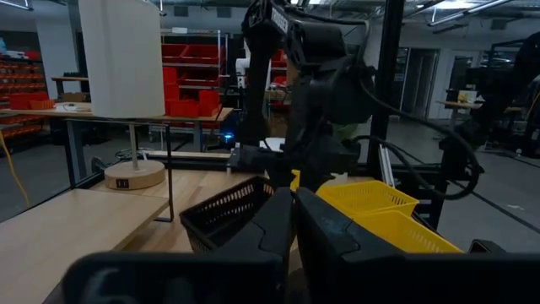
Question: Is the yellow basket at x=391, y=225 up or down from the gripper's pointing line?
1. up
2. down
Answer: 2

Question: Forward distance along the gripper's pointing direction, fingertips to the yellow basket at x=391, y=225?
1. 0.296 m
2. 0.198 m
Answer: 1

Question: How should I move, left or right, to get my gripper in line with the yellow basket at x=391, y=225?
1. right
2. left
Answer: 1

